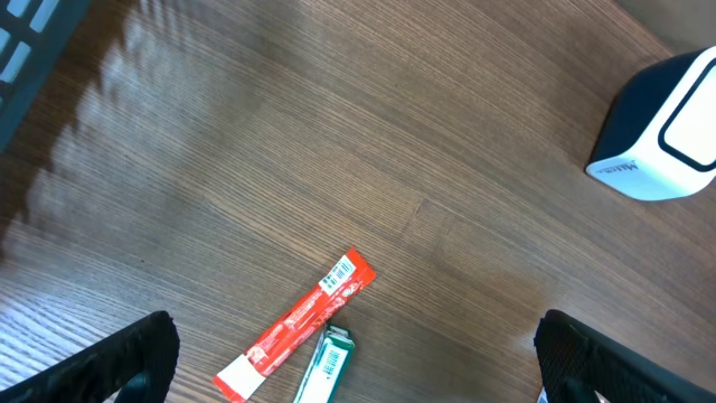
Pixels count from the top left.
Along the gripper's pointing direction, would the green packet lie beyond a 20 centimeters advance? no
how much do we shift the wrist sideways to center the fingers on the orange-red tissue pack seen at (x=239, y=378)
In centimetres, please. 9.7 centimeters to the left
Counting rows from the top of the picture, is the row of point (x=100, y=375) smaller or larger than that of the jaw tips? larger
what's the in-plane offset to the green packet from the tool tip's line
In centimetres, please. 1.9 centimeters to the left and 15.4 centimeters down
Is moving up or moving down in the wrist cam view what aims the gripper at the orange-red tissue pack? down
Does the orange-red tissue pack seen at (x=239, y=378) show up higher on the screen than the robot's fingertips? no
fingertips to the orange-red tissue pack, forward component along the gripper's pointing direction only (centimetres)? roughly 13.2 centimeters
